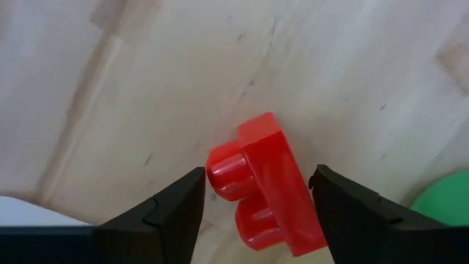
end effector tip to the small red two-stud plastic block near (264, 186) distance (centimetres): 1.2
